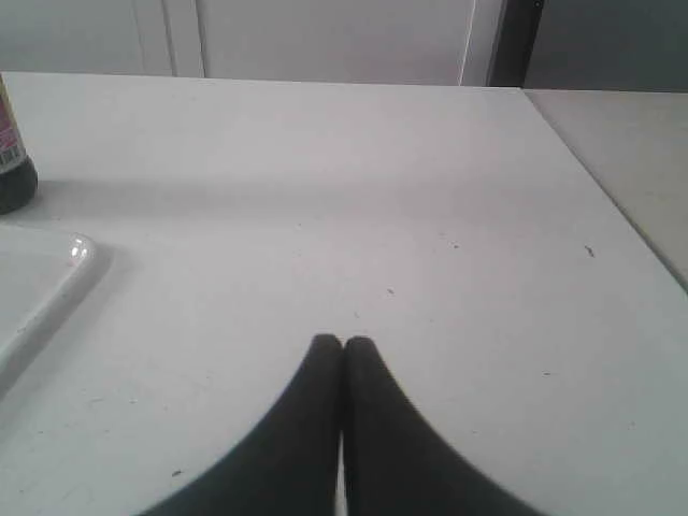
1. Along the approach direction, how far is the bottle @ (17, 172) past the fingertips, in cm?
About 31.6 cm along the axis.
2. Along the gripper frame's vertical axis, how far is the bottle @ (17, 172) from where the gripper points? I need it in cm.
For the arm to point straight at the bottle @ (17, 172), its up/down shift in the end effector's frame is 3.0 cm down.
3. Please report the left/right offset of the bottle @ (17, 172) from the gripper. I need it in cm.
25.3 cm left to line up with the bottle @ (17, 172).
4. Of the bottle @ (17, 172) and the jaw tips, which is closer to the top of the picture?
The bottle @ (17, 172) is nearer the top of the picture than the jaw tips.
